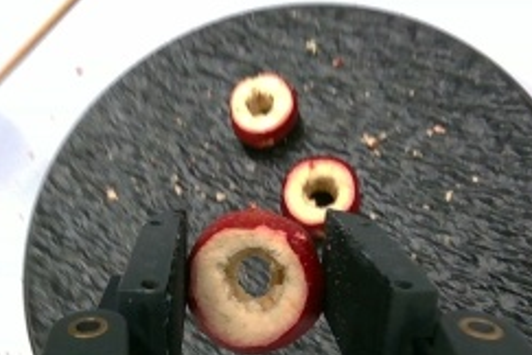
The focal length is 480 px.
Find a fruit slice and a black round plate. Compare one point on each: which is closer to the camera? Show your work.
Fruit slice: pixel (252, 325), depth ~ 9.2 cm
Black round plate: pixel (473, 189), depth ~ 17.0 cm
Depths: 9.2 < 17.0
Closer to the camera: fruit slice
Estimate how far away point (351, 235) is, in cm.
8.7
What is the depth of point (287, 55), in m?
0.213
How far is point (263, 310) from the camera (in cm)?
9.3
